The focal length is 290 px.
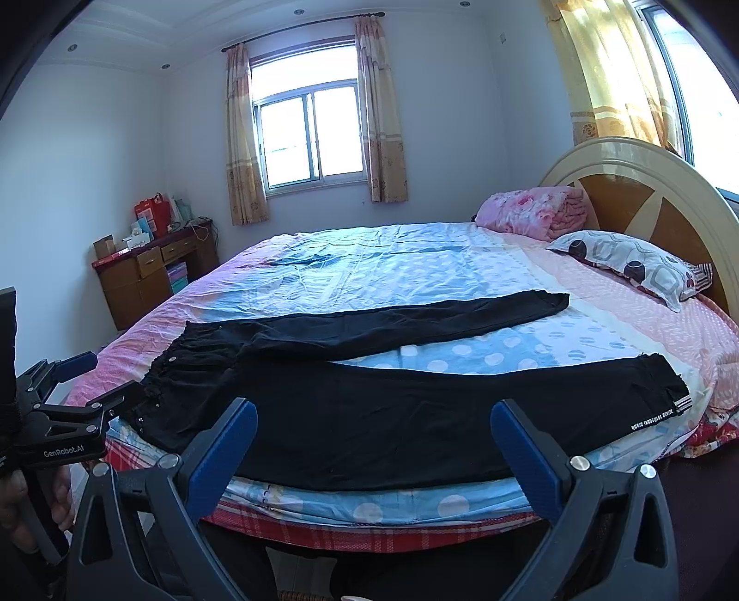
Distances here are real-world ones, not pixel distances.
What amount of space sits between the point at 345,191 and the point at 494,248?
1.708 metres

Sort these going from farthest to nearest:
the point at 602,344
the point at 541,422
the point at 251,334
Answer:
the point at 251,334 > the point at 602,344 > the point at 541,422

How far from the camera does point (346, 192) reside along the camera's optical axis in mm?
2292

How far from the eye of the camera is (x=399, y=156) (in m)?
2.082

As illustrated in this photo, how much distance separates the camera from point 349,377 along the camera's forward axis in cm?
41.1

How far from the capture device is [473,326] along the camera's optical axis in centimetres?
49.7

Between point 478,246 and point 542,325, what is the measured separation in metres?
0.641

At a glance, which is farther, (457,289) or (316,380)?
(457,289)

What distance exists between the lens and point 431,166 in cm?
215.0

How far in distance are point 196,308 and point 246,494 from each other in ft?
1.939

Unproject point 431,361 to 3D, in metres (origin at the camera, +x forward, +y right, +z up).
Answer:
(0.424, 0.091, -0.066)

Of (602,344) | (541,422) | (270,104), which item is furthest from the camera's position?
(270,104)

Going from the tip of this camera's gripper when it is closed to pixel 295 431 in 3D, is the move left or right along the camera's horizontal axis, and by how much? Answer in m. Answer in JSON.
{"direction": "left", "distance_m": 0.099}

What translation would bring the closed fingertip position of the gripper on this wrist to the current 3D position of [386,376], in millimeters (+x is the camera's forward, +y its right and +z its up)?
(273, 20, -47)

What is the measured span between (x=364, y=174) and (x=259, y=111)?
1242mm

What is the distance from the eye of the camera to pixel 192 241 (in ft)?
6.827

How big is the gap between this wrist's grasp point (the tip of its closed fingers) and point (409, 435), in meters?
0.211

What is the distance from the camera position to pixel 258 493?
0.267 meters

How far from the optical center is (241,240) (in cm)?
246.9

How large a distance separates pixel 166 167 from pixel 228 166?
0.911 m

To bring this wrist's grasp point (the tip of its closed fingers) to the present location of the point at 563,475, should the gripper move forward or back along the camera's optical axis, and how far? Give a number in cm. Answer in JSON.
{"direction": "back", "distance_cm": 7.1}

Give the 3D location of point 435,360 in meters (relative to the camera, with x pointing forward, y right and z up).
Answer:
(0.426, 0.098, -0.065)

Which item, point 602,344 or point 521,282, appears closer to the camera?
point 602,344

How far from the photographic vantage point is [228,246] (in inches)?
98.10

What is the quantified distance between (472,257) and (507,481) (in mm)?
783

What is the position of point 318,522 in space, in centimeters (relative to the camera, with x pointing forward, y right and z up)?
(24.5, -5.8, -22.1)

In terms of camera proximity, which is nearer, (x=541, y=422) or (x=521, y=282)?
(x=541, y=422)
